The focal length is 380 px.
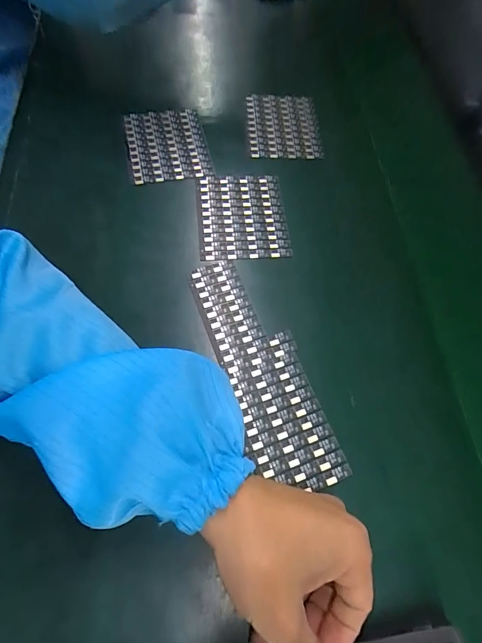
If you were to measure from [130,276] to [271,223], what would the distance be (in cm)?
14.2

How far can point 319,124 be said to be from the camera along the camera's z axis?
0.427 m

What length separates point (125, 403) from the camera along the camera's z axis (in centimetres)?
18.9

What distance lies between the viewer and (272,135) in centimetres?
42.1

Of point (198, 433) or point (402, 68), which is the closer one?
point (198, 433)

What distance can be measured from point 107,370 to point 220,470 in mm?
80

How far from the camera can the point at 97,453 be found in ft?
0.602

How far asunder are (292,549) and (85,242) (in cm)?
28.8

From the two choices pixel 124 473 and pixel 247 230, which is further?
pixel 247 230

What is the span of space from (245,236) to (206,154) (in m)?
0.112

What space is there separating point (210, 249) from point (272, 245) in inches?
2.26

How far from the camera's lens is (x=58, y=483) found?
7.56 inches

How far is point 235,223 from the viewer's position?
0.358 meters

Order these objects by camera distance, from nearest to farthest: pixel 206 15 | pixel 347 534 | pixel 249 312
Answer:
pixel 347 534, pixel 249 312, pixel 206 15

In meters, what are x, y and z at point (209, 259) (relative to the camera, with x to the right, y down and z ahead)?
(-0.029, -0.056, 0.338)

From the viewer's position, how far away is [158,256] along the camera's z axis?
0.333 m

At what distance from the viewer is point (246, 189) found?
14.80 inches

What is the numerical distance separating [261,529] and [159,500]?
0.052 metres

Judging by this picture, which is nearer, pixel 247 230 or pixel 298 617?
pixel 298 617

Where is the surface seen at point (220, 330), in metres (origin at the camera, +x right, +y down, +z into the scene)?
(-0.016, 0.007, 0.309)

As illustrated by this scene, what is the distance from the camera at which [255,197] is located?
0.373m

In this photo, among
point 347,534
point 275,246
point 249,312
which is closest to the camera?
point 347,534

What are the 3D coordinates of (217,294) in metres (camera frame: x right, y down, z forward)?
(-0.020, -0.023, 0.323)
